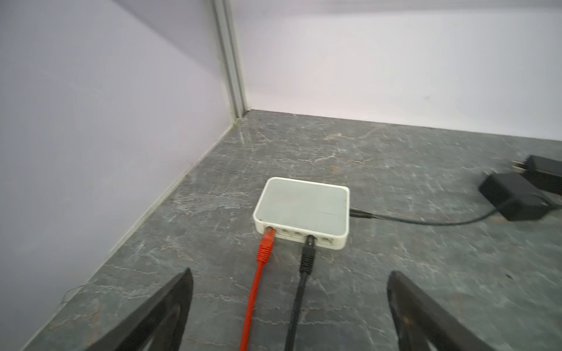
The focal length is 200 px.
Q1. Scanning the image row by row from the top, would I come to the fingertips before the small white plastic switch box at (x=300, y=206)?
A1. No.

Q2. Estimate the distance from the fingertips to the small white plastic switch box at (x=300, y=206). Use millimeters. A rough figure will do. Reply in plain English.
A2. The separation between the fingertips and the small white plastic switch box at (x=300, y=206) measures 136 mm.

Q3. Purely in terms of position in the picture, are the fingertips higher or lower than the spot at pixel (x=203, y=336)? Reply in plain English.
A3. The fingertips are higher in the picture.

